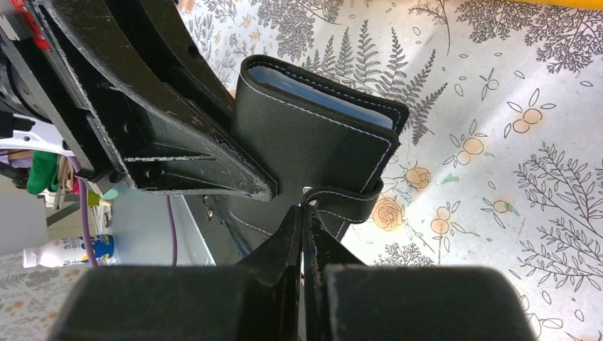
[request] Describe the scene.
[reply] A black gripper is at a black, wallet-like holder with light stitching, clear sleeves inside and a snap strap. Beneath it is a pale cloth printed with ferns, leafy sprigs and orange flowers. Off to the left, beyond the cloth, are a white bottle with a blue and yellow label, a purple cable and some colorful clutter.
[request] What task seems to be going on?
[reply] Handling a black card holder with a gripper
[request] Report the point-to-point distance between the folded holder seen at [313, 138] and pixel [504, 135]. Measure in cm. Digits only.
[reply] 14.2
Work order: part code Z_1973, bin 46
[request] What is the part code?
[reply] Z_1973
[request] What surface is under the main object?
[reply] A white cloth with a botanical print
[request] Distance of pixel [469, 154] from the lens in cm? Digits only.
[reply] 21.0
